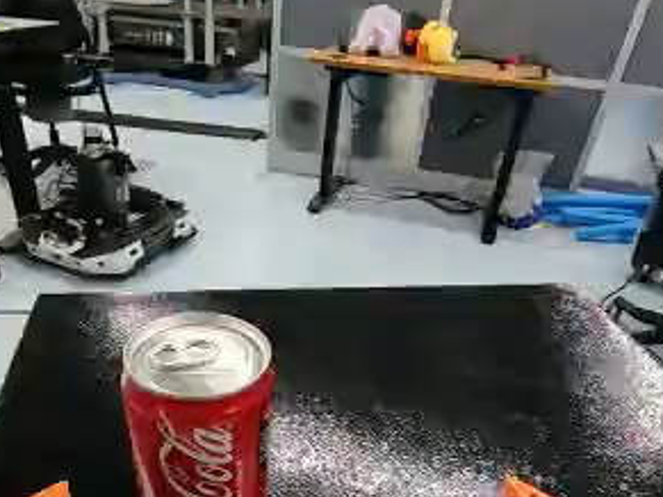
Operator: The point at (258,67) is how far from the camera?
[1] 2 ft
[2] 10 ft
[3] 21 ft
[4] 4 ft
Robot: 3
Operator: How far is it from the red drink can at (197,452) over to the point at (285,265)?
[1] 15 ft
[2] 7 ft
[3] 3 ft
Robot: 2
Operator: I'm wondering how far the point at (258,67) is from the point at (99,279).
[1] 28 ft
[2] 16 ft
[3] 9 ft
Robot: 2
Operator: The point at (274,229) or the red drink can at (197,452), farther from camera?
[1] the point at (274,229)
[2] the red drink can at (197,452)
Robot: 1
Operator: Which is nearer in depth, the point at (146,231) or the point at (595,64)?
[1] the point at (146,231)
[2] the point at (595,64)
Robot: 1
